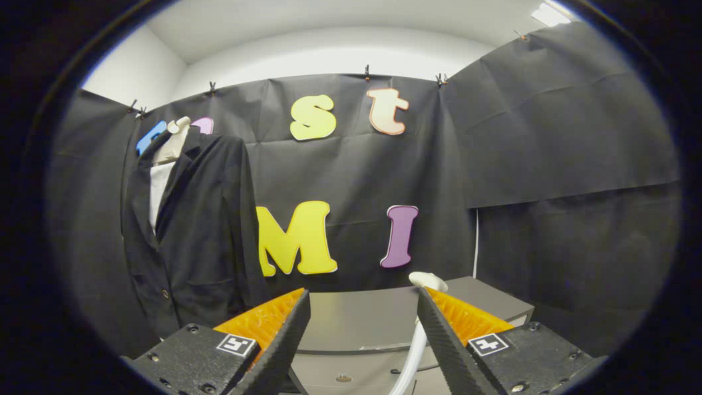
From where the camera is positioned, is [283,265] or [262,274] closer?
[262,274]

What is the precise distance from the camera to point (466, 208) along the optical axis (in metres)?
0.81

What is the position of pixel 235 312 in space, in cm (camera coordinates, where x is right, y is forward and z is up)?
(-25.6, 34.5, -27.8)

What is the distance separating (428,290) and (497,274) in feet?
2.64

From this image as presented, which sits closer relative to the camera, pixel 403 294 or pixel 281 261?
pixel 403 294

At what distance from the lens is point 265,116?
2.850 feet

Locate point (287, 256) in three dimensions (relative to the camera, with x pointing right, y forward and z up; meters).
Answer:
(-0.245, 0.768, -0.254)

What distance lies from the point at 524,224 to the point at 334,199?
72.6 cm

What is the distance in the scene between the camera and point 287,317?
99 millimetres

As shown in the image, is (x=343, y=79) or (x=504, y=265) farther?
(x=343, y=79)

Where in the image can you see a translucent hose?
(401, 384)

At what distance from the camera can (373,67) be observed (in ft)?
3.05

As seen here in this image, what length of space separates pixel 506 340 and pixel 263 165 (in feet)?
2.98

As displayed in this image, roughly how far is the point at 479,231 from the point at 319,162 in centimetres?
75.5

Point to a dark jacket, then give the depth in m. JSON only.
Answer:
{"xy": [201, 231], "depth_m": 0.366}

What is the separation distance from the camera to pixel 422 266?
0.87 metres

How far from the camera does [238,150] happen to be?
46.1 centimetres

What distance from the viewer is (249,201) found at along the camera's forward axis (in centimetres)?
45.5

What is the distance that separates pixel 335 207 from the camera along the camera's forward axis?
2.716 feet

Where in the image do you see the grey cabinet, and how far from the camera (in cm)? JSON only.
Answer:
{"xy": [361, 320], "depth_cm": 40.9}
